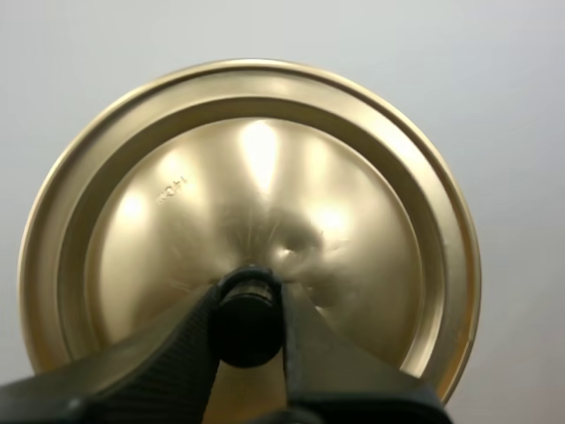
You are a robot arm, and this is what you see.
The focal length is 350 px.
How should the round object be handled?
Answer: Grip it gently by its raised rim so the thin surface isn't dented or scratched.
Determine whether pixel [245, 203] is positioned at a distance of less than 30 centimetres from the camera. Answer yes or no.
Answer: yes
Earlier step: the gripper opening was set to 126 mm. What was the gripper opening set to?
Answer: The gripper opening was set to 126 mm.
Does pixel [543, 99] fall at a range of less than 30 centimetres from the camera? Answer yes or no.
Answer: no
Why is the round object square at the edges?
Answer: It isn't square; its outer edge is circular.
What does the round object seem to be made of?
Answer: Gold-coloured metal
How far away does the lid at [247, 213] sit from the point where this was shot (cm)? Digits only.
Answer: 14.9
